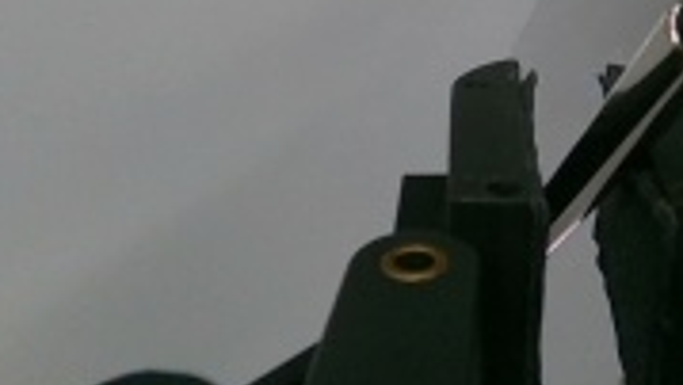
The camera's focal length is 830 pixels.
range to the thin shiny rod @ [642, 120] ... 7.8 centimeters
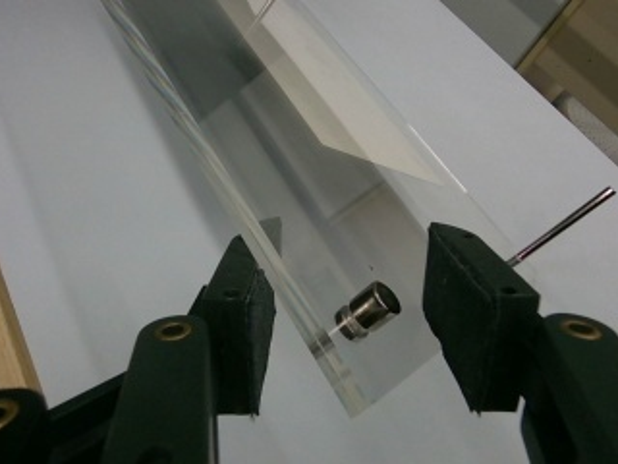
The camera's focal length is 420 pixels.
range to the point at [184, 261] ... 19.3 centimeters
